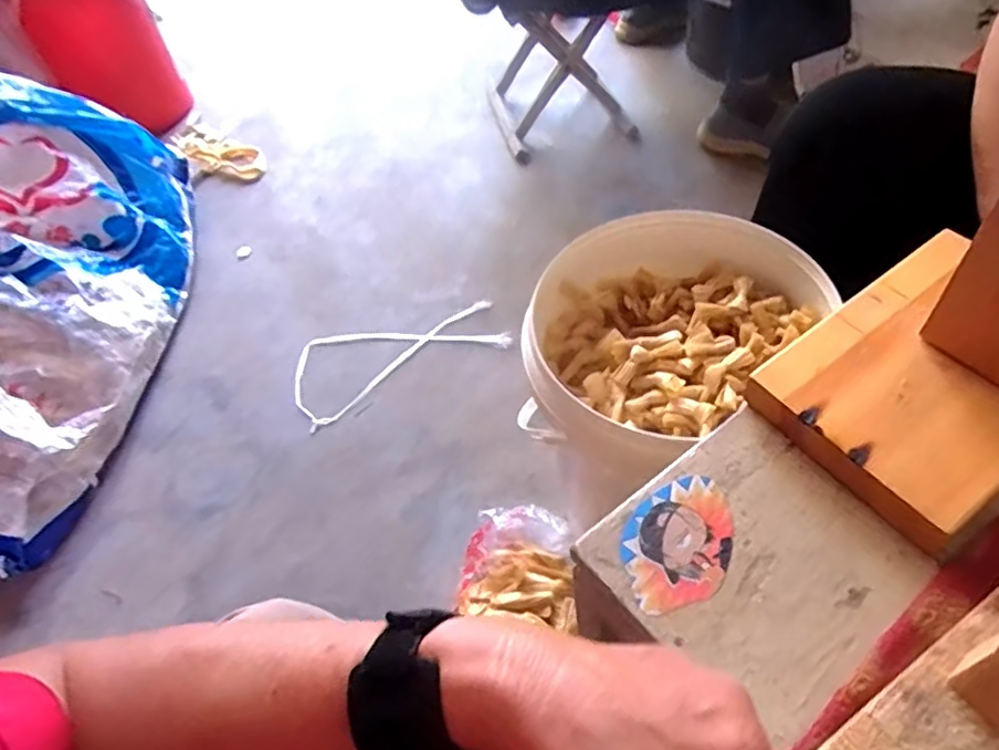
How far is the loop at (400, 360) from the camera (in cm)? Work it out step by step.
Opposite edges: (293, 394), (492, 305)
Real size ≈ 36.0 cm
Apparent size = √((492 - 293)² + (394 - 305)²) = 218 px
Focal length ≈ 670 px
Distance from the camera = focal length · real size / apparent size = 670 · 36.0 / 218 = 110.6 cm
